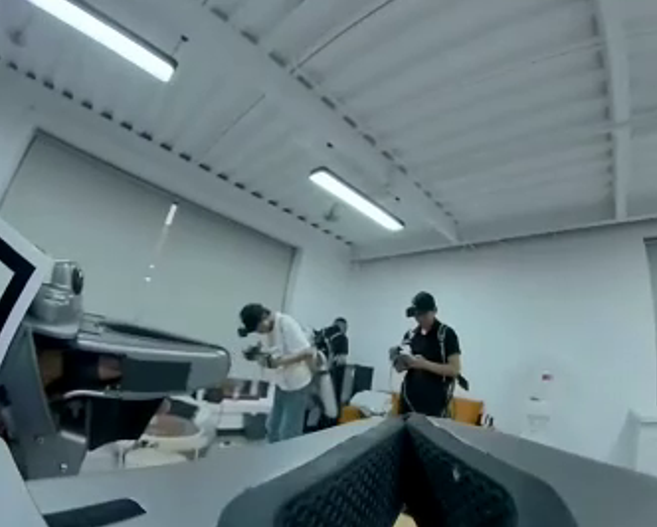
What's the z-distance of the point at (386, 12) from the camera, in m? Just the number. -> 1.35
How much farther off is the point at (515, 294) than the point at (646, 385), in m? Just the number. -> 1.24
Distance of the point at (468, 149) from the lens, in m? Just the number. -> 2.19
From this vantage point, how far off is the point at (297, 260), in m? Just the number. -> 4.34
What is the distance between the camera and the point at (454, 238), in m? Just the number. -> 3.32
Check: the point at (620, 349) nearer than 1.3m to camera? (Y/N) -> N
How far are the point at (620, 349) and the point at (515, 294) from each other, in m? Just the number. -> 1.23
